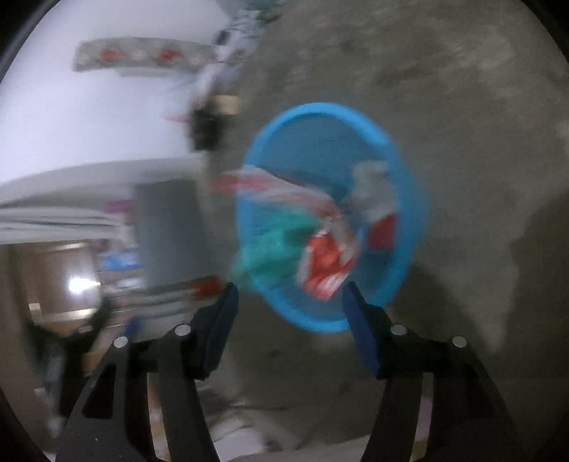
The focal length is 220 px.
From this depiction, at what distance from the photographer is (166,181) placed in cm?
109.4

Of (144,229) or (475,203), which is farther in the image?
(144,229)

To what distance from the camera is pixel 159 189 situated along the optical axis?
104.1cm

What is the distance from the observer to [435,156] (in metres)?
0.251

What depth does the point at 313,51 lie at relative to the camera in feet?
1.371

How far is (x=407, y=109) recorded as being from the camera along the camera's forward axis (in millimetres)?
269

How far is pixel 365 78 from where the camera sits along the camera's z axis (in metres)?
0.321

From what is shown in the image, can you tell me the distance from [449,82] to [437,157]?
12.3cm

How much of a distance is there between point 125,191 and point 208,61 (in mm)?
857

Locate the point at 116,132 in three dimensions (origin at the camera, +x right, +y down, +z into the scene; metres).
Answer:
(-0.930, -0.534, 0.794)

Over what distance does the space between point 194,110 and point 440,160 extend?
103.4 centimetres

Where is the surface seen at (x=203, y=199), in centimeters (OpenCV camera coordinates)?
(-50.1, -19.0, 118.1)

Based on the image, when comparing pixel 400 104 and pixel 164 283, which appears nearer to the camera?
pixel 400 104

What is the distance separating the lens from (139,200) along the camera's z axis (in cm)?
95.2

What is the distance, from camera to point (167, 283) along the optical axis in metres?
0.904

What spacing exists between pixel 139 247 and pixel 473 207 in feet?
3.923

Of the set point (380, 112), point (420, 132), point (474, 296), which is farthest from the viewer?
point (380, 112)
